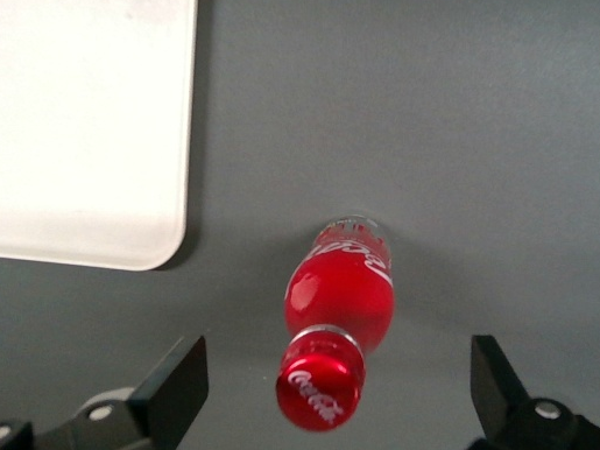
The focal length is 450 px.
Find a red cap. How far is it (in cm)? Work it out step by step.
Pixel: (322, 373)
Endpoints: (281, 368), (360, 388)
Size in the image = √((360 - 281)² + (388 - 368)²) = 81 px
True size ≈ 2.5 cm
Depth = focal length · true size / size in the image = 450 · 2.5 / 81 = 13.9 cm
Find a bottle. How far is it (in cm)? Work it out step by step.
Pixel: (339, 289)
Endpoints: (284, 306), (382, 339)
Size in the image = √((382 - 284)² + (339 - 306)²) = 103 px
True size ≈ 4.5 cm
Depth = focal length · true size / size in the image = 450 · 4.5 / 103 = 19.7 cm
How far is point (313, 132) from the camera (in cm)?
31.2
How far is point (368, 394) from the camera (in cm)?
33.2
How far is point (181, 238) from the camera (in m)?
0.316
